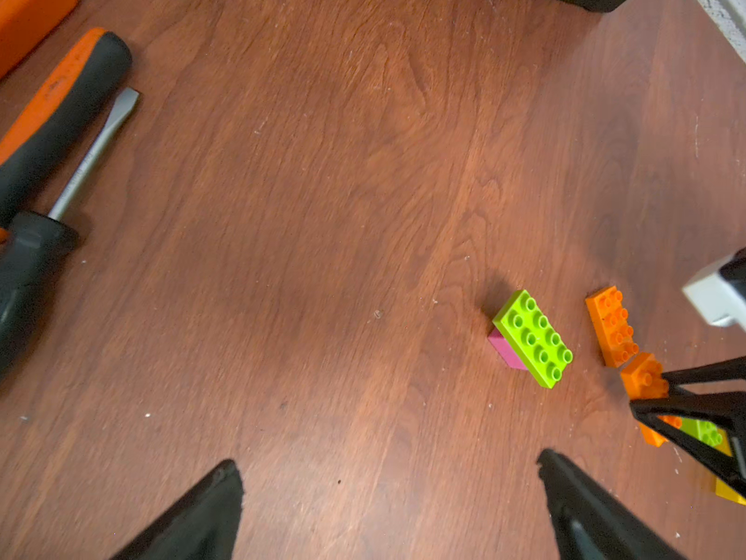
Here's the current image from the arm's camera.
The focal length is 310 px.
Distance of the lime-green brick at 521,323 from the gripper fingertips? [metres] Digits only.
0.16
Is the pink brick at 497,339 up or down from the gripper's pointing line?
down
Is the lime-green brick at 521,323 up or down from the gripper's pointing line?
down
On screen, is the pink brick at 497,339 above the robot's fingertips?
yes
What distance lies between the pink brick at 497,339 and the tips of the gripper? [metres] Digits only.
0.16
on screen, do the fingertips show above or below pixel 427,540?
above
